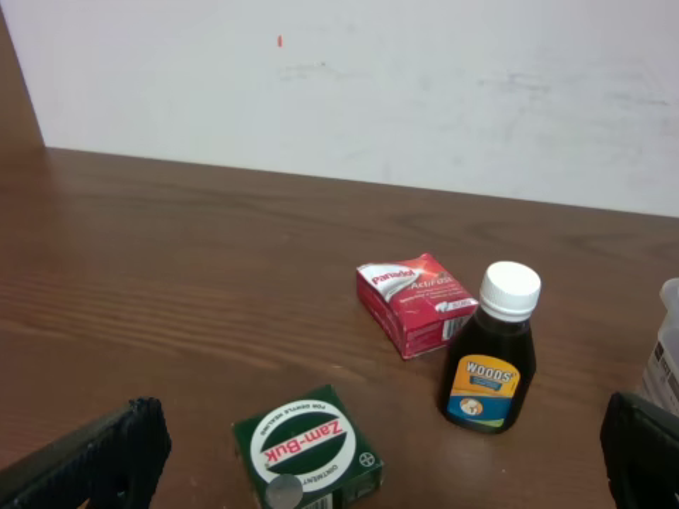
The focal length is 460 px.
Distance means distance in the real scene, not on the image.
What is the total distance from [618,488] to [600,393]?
10.54 inches

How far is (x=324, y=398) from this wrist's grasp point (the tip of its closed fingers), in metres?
0.19

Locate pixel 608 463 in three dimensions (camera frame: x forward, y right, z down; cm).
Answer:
(8.9, 5.5, 4.3)

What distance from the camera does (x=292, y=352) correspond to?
34.3 centimetres

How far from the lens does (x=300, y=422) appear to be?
10.21 inches

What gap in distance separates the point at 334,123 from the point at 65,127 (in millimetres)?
385

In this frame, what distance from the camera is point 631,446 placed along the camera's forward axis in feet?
0.26

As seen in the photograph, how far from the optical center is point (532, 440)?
279 millimetres

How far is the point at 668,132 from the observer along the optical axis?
0.51 m

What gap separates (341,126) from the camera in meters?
0.58

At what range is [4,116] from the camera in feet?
2.05

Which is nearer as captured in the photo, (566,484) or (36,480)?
(36,480)

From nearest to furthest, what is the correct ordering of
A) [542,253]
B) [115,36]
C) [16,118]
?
1. [542,253]
2. [115,36]
3. [16,118]

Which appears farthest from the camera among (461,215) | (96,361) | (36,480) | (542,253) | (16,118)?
(16,118)

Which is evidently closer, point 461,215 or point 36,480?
point 36,480

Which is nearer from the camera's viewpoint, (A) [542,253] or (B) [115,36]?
(A) [542,253]

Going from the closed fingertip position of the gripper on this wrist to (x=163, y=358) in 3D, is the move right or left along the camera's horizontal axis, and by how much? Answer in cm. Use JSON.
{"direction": "left", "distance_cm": 13.1}

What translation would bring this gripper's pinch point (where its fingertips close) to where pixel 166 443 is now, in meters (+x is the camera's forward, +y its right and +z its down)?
(0.006, -0.043, 0.007)

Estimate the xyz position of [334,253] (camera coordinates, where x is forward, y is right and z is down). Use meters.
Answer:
(0.465, -0.004, -0.001)

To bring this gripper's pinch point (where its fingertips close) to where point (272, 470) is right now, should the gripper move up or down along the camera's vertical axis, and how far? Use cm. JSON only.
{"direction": "down", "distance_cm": 7.6}

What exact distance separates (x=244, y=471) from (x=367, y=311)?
163 millimetres

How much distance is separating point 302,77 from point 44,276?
0.35m

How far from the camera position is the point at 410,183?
60.5 cm

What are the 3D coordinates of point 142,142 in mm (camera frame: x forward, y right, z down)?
(655, -271, -156)

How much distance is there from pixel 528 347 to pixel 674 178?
442 millimetres

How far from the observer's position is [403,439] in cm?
28.0

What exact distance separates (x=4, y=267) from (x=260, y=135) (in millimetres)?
317
